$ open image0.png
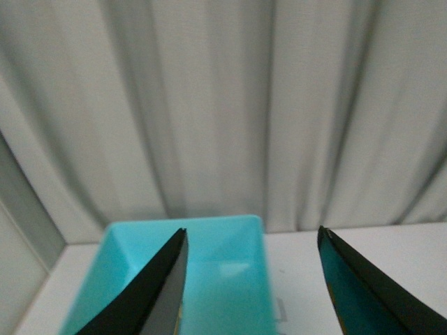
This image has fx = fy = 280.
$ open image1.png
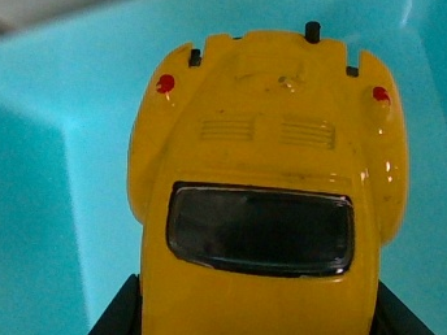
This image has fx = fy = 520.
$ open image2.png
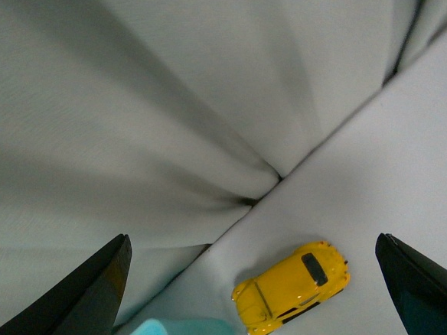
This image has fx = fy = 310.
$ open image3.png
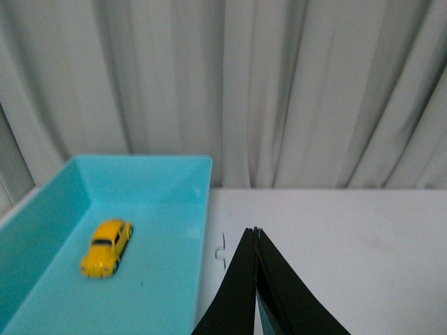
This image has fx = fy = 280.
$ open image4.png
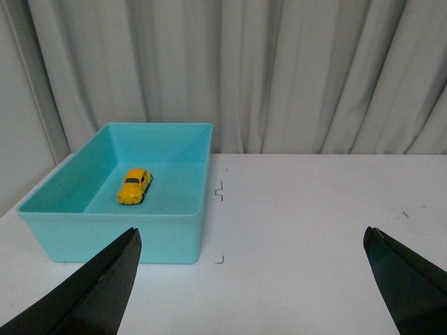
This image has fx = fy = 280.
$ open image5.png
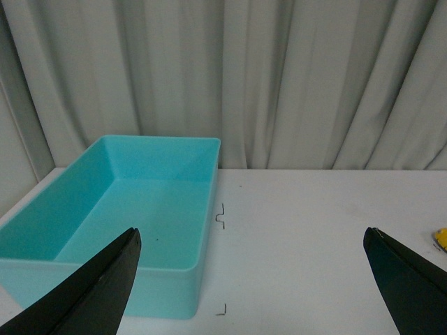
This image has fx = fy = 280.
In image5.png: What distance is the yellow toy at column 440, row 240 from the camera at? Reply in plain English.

The depth is 44.4cm.

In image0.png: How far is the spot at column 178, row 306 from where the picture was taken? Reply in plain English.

8.8cm, roughly.

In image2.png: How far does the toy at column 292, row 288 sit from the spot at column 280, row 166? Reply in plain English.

Best guess: 10.4cm.

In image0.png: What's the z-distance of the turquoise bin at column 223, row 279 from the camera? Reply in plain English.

About 45.5cm.

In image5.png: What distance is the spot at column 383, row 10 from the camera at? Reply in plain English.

43.2cm.

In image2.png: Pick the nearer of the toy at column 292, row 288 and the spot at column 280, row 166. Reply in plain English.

The toy at column 292, row 288 is closer.

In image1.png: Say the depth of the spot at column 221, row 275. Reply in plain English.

The camera is 7.4cm from the spot at column 221, row 275.

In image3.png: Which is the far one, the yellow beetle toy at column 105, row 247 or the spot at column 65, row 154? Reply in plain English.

The farther one is the spot at column 65, row 154.

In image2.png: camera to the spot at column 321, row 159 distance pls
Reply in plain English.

30.0cm, roughly.

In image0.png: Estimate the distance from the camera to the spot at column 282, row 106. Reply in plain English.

About 36.2cm.

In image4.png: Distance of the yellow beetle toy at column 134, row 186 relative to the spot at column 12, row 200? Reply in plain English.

24.0cm or so.

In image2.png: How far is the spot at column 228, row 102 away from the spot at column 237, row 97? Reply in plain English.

Close to 0.6cm.

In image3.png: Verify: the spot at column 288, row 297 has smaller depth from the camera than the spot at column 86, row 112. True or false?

True

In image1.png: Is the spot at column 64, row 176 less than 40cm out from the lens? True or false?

True

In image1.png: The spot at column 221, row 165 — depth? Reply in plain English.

Its depth is about 7.6cm.

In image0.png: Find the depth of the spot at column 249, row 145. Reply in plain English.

Looks like 41.5cm.

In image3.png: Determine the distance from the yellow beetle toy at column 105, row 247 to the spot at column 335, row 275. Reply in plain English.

Close to 33.4cm.

